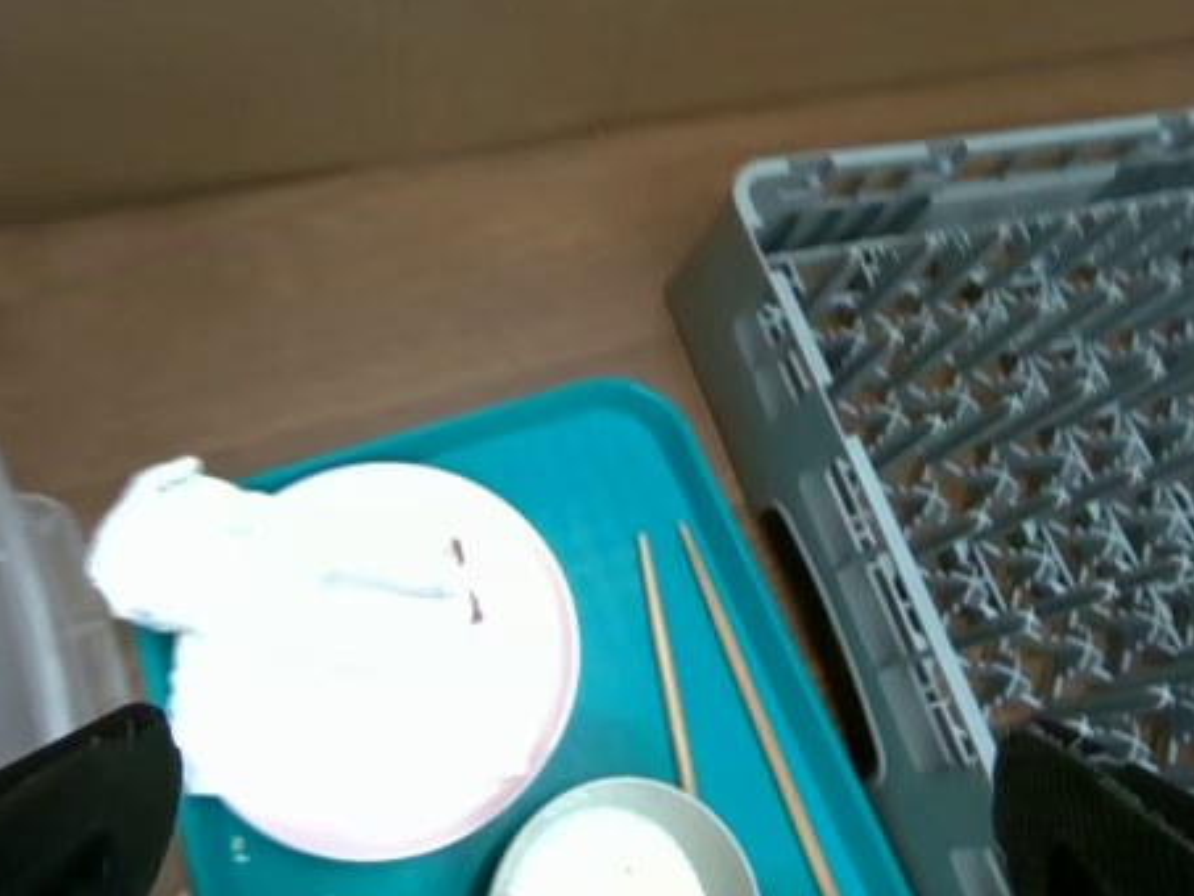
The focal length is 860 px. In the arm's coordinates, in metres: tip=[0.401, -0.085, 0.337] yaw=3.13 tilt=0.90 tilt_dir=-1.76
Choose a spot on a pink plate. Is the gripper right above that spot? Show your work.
Pink plate: at (333, 805)
Spot straight below the gripper: (427, 810)
Offset right in the image ~ -0.043 m
Offset up in the image ~ 0.002 m
Image right, in the arm's axes = (cos(yaw), sin(yaw)) = (cos(3.13), sin(3.13)) = (-1.000, 0.012)
Image up, in the arm's axes = (-sin(yaw), cos(yaw)) = (-0.012, -1.000)
Move = offset right * image right + offset up * image up = -0.043 * (-1.000, 0.012) + 0.002 * (-0.012, -1.000) = (0.043, -0.003) m
Goal = tip + move = (0.401, -0.085) + (0.043, -0.003) = (0.444, -0.088) m
Distance to move = sqrt(0.043**2 + (-0.003)**2) = 0.043 m
Lined up (within 0.02 m)? 0.043 >= 0.02, so no
